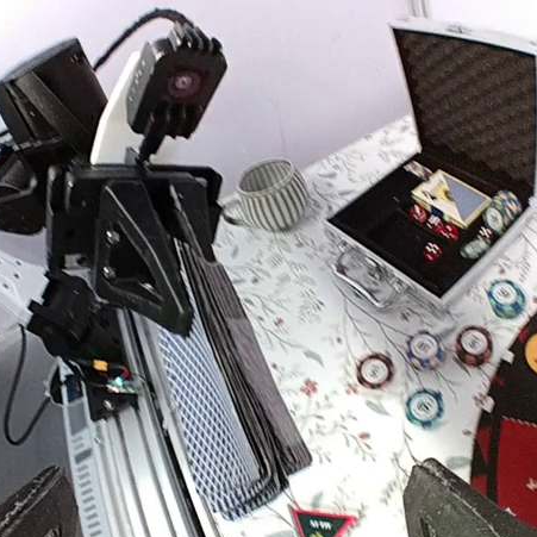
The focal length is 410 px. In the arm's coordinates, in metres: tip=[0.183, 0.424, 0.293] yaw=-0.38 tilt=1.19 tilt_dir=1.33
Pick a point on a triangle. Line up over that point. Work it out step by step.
Triangle: pixel (319, 529)
Spot straight below the gripper: (266, 505)
Gap right in the picture ≈ -0.027 m (measured in the arm's xy plane; from this camera angle, the point appears right of the landing spot)
Gap up in the picture ≈ 0.022 m (measured in the arm's xy plane; from this camera angle, the point appears below the landing spot)
Picture right, in the arm's axes = (cos(yaw), sin(yaw)) = (cos(-0.38), sin(-0.38)) = (0.929, -0.371)
Picture up, in the arm's axes = (-sin(yaw), cos(yaw)) = (0.371, 0.929)
Move = gap right * picture right + gap up * picture up = -0.027 * (0.929, -0.371) + 0.022 * (0.371, 0.929) = (-0.017, 0.030) m
New position = tip + move = (0.183, 0.424) + (-0.017, 0.030) = (0.166, 0.454) m
Length of the move = sqrt((-0.017)^2 + 0.030^2) = 0.034 m
Already lined up (within 0.02 m)? 0.034 >= 0.02, so no
